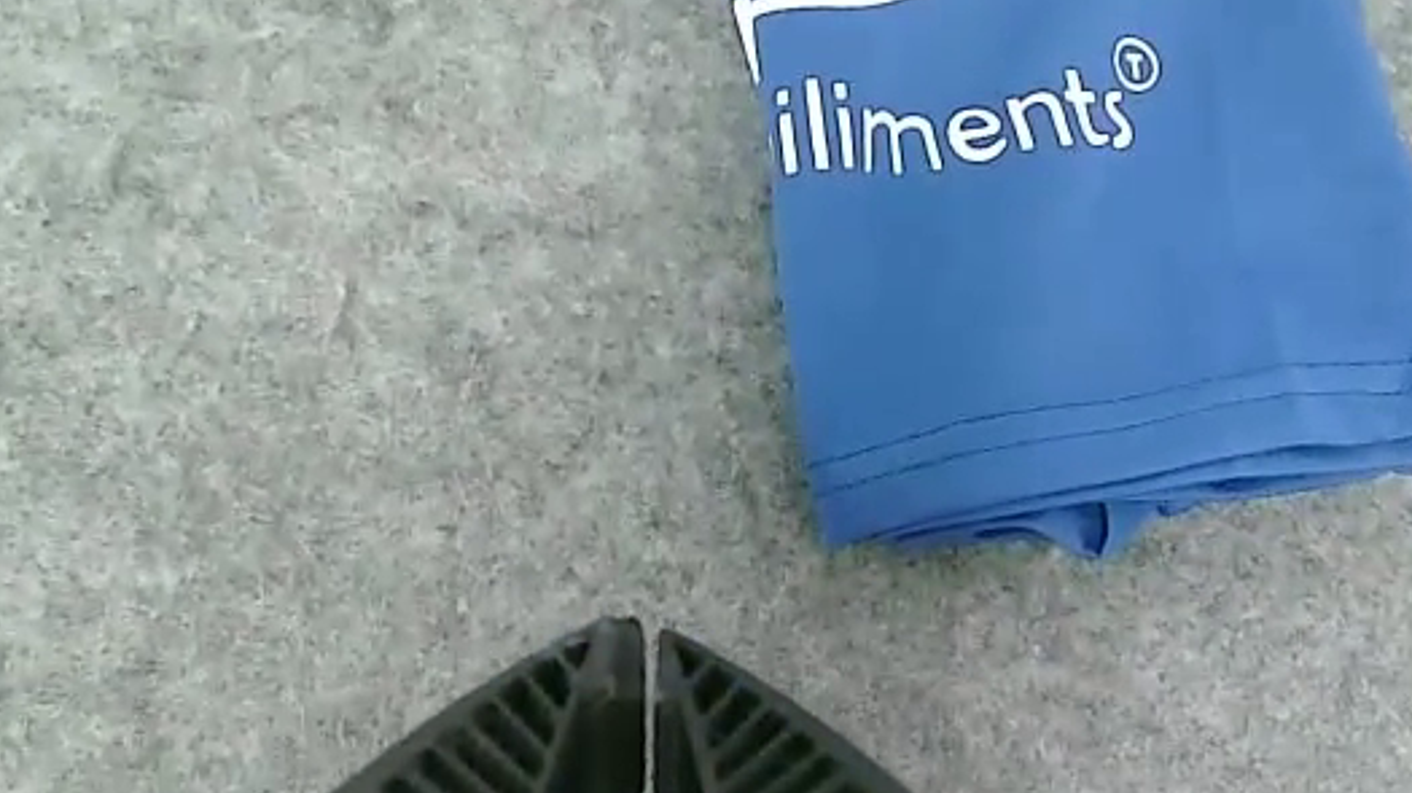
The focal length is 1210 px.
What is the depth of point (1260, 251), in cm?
25.8
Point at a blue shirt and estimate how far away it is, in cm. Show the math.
Pixel: (1120, 270)
Endpoints: (772, 215), (1390, 112)
Size in pixels = √((1390 − 772)² + (215 − 112)²) = 627 px
Actual size ≈ 14.2 cm
Depth = focal length × actual size / size in pixels = 1210 × 14.2 / 627 = 27.4 cm
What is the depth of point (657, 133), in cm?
27.3
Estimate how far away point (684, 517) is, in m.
0.252
